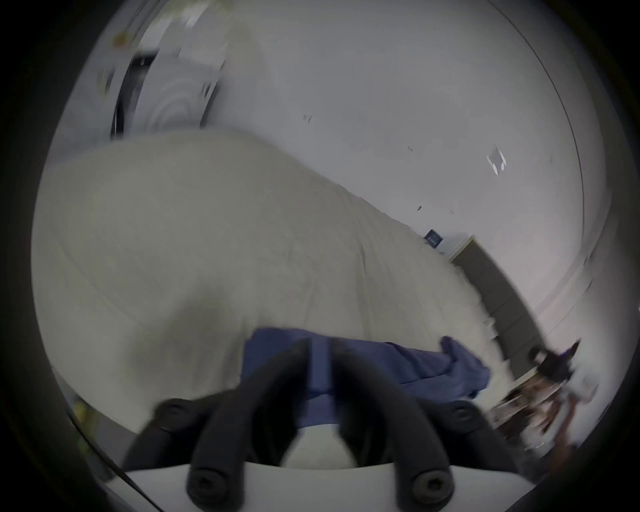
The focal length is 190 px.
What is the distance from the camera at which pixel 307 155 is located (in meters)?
1.06

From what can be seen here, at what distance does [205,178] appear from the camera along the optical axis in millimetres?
350

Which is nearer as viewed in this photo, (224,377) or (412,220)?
(224,377)

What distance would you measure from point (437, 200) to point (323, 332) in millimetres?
1398

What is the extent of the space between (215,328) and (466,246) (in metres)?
1.79

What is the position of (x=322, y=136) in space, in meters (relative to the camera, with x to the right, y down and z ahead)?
(0.010, -0.727, 0.994)

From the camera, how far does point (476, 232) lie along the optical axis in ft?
4.39

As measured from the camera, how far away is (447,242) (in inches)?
55.70

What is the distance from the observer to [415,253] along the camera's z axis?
0.85m

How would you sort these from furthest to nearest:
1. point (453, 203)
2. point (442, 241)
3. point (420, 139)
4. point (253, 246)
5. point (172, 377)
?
point (442, 241) > point (453, 203) > point (420, 139) > point (253, 246) > point (172, 377)

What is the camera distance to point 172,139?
0.40 metres

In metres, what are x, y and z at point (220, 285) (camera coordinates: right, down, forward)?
(-0.125, 0.036, 0.213)

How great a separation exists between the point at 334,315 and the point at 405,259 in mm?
513

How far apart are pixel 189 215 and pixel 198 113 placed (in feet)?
3.28

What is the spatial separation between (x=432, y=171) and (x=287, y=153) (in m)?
0.98

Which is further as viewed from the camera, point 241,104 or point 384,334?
point 241,104

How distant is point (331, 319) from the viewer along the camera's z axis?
278 millimetres

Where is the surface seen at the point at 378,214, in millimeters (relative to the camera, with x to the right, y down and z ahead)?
(327, -241, 1024)

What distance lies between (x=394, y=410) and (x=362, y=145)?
124.4 cm

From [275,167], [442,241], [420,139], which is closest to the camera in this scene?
[275,167]

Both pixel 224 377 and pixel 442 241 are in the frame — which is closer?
pixel 224 377

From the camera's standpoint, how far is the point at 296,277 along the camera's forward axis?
0.30m

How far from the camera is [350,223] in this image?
0.62 meters
